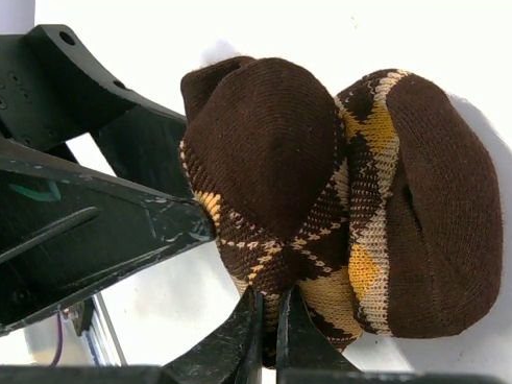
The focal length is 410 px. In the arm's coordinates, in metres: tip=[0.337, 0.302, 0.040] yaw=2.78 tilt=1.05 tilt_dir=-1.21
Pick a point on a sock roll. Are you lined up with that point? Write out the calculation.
Sock roll: at (345, 202)
Where the gripper would land if lowered vertically: (334, 278)
Gap right in the image: about 0.028 m
Gap up in the image: about 0.034 m
Image right, in the arm's axes = (cos(yaw), sin(yaw)) = (cos(2.78), sin(2.78)) = (-0.935, 0.354)
Image up, in the arm's axes = (-sin(yaw), cos(yaw)) = (-0.354, -0.935)
Move = gap right * image right + gap up * image up = 0.028 * (-0.935, 0.354) + 0.034 * (-0.354, -0.935) = (-0.038, -0.022) m
Target = tip + move = (0.337, 0.302) + (-0.038, -0.022) = (0.299, 0.280) m
Length of the move = sqrt((-0.038)^2 + (-0.022)^2) = 0.044 m
Lined up (within 0.02 m)? 0.044 >= 0.02, so no
